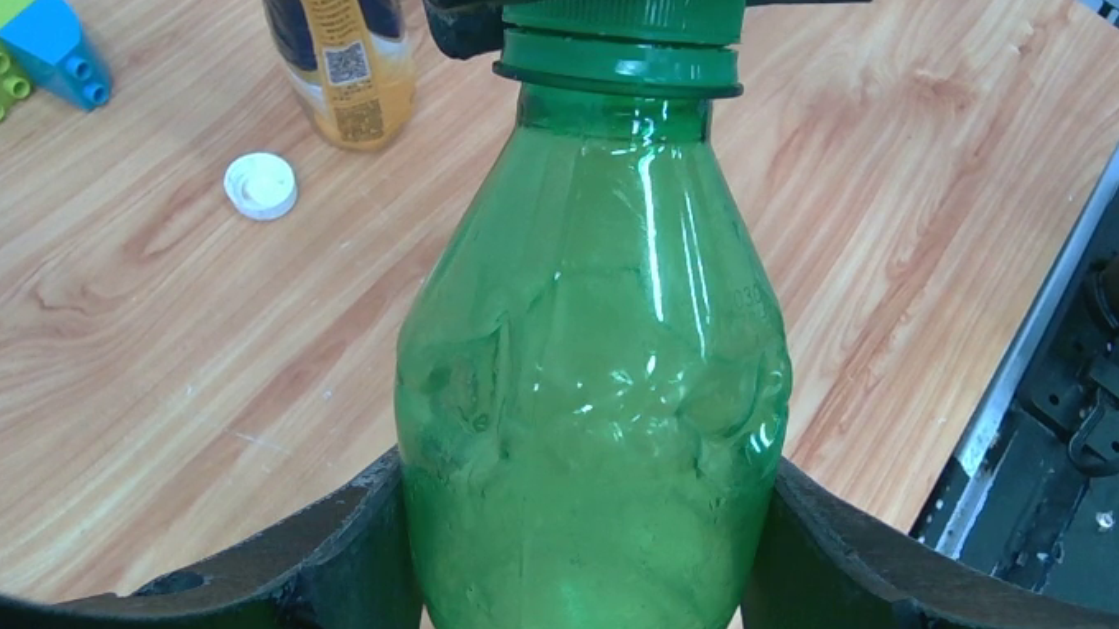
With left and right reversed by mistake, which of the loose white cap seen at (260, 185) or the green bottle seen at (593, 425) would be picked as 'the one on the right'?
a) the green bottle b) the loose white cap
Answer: b
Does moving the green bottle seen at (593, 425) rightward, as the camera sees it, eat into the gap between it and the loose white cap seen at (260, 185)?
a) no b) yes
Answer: a
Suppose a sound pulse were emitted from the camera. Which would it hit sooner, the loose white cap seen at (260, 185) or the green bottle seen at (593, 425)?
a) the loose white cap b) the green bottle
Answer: b
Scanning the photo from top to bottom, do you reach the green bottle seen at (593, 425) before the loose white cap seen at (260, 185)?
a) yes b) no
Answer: b
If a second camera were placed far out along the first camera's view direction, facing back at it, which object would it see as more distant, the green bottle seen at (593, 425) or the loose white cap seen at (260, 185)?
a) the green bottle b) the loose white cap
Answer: a
